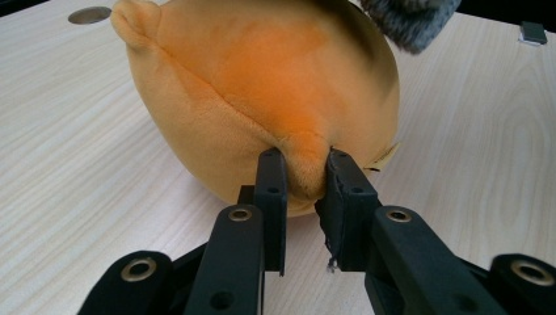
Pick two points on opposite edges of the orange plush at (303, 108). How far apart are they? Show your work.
Actual span ≈ 12.5 cm
Endpoints: (147, 108), (397, 108)
Span in the image = 397 − 147 = 250 px
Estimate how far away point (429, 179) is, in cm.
18.6
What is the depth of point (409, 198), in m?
0.176
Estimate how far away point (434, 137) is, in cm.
21.1
